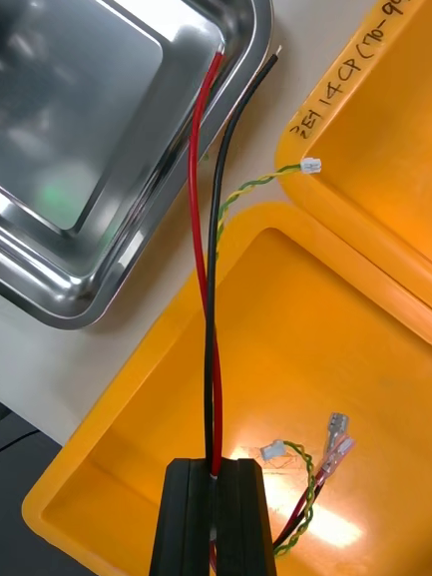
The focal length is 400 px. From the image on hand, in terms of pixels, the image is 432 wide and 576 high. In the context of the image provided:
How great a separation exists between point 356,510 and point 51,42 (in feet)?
1.38

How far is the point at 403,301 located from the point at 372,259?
28mm

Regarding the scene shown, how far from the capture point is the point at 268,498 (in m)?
0.34

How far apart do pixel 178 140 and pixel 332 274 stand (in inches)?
5.40

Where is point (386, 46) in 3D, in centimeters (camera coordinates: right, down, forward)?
(7.5, -10.6, 16.9)

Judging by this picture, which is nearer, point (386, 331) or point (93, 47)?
point (93, 47)

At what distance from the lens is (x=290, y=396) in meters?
0.30

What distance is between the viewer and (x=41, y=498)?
28.8cm

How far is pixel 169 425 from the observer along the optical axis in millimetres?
330

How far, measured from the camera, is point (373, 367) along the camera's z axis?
0.943ft

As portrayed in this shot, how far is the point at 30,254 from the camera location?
0.969ft

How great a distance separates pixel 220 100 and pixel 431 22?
0.422 feet

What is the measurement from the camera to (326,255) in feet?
0.66

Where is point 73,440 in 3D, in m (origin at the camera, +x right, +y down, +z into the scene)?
(-0.096, 0.103, 0.266)

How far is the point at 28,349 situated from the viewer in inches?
12.96

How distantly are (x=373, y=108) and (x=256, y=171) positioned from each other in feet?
0.26

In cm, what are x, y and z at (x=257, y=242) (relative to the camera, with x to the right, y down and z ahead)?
(2.9, -3.2, 27.0)

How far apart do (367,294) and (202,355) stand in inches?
5.57

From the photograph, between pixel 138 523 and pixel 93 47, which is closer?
pixel 93 47

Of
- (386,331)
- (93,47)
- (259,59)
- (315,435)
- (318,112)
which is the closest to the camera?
(318,112)

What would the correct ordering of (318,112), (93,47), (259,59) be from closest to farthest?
(318,112) < (259,59) < (93,47)

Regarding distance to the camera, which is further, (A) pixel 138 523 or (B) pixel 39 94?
(A) pixel 138 523

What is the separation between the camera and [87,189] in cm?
27.7
